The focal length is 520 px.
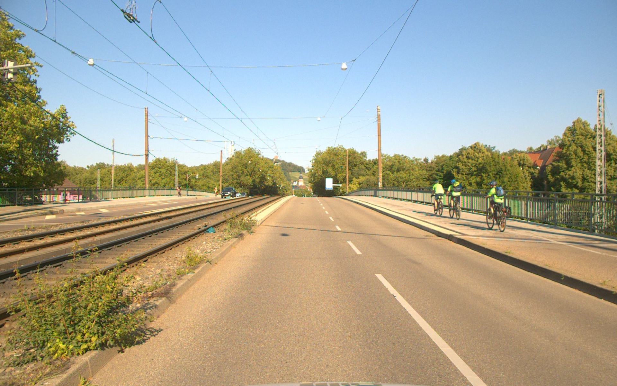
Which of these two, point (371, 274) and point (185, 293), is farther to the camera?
point (371, 274)

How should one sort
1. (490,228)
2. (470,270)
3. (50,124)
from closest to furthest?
1. (470,270)
2. (490,228)
3. (50,124)

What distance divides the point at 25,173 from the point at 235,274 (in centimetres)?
3237

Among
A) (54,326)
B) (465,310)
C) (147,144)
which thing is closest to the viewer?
(54,326)

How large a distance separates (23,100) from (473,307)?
37493 millimetres

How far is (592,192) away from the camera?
54.3ft

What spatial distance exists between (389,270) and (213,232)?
8805 millimetres

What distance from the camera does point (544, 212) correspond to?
20020 millimetres

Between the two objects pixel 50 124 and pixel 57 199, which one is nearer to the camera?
pixel 50 124

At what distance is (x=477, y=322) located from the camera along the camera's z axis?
6231mm

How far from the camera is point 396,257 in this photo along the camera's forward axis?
11991 millimetres

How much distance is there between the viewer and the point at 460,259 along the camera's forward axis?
1182cm

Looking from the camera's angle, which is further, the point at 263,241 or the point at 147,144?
the point at 147,144

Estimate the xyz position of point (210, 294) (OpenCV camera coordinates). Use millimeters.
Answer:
(-1507, 1462, 7610)

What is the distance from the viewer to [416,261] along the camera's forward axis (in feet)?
37.0

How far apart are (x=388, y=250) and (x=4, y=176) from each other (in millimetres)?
30270

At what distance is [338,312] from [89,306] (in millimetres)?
3137

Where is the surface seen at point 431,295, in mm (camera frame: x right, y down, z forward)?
(1782, 1516, 7841)

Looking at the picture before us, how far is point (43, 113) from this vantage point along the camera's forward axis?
112ft

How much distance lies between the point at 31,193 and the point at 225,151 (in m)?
31.7

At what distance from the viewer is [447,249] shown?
45.5ft

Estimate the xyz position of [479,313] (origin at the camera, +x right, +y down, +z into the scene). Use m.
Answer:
(2.15, 1.52, 6.71)

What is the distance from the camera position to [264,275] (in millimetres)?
9356
